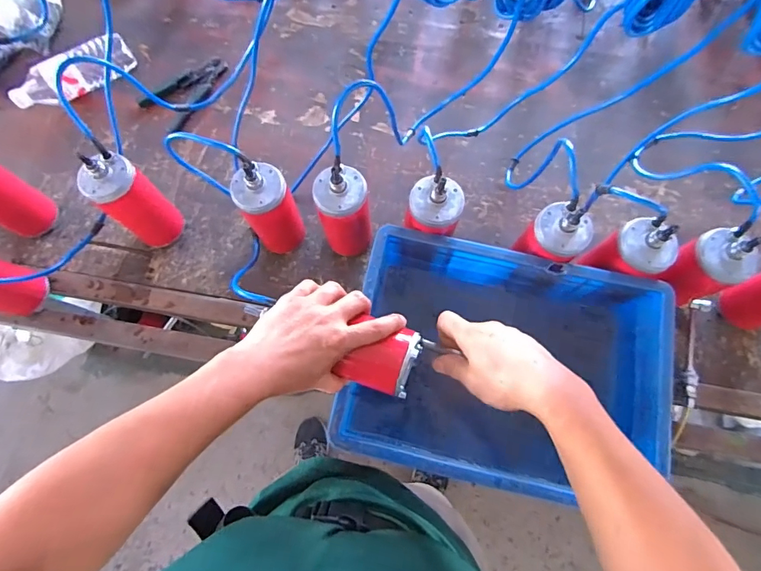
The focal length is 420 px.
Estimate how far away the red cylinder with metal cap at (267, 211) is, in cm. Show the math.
Opposite edges: (239, 159), (297, 247)
Physical size ≈ 16.1 cm
Apparent size = √((297 - 239)² + (247 - 159)²) = 105 px
Distance from the camera = focal length × physical size / apparent size = 420 × 16.1 / 105 = 64.4 cm
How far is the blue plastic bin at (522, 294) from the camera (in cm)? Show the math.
Opposite edges: (335, 397), (671, 467)
Physical size ≈ 48.4 cm
Apparent size = √((671 - 335)² + (467 - 397)²) = 343 px
Distance from the camera = focal length × physical size / apparent size = 420 × 48.4 / 343 = 59.3 cm
